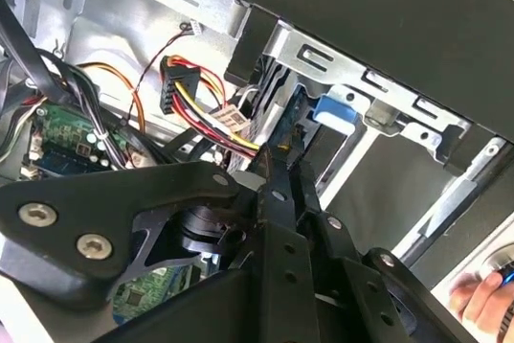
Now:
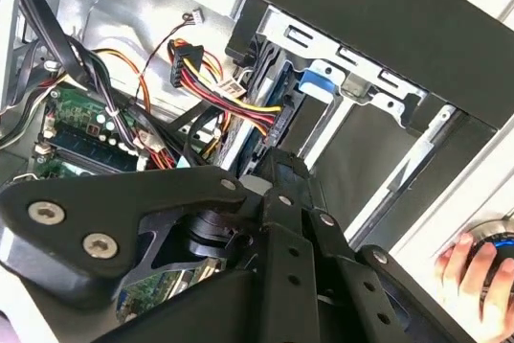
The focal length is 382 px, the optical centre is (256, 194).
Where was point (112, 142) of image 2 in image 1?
[104, 163]
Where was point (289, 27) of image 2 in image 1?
[303, 46]
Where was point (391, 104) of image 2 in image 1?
[425, 136]
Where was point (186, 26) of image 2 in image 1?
[184, 36]
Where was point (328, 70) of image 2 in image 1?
[350, 96]
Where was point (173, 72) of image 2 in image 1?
[163, 96]
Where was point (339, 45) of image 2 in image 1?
[365, 68]
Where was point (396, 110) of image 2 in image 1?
[431, 142]
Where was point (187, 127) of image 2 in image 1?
[187, 147]
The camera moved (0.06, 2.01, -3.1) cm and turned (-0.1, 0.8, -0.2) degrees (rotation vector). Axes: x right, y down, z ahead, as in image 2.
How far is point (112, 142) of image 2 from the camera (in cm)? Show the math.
Match in image 1: (104, 163)
Lens distortion: small
Without the rotation = (104, 163) rotated by (0.1, -0.8, 0.2) degrees = (98, 162)
Disparity in y = 162 - 142 = 20 px
Pixels from centre = 162 - 194 = -32 px
Depth = (focal length * move down - pixels from centre * move ahead) / disparity = (382 * 2.01 - (-32) * (-3.1)) / 20 = (767.82 - 99.2) / 20 = 668.62 / 20 = 33.4 cm
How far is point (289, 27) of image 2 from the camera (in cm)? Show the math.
Match in image 1: (303, 46)
Lens distortion: small
Without the rotation = (303, 46) rotated by (0.1, -0.8, 0.2) degrees = (298, 46)
Disparity in y = 46 - 27 = 19 px
Pixels from centre = 46 - 194 = -148 px
Depth = (focal length * move down - pixels from centre * move ahead) / disparity = (382 * 2.01 - (-148) * (-3.1)) / 19 = (767.82 - 458.8) / 19 = 309.02 / 19 = 16.3 cm
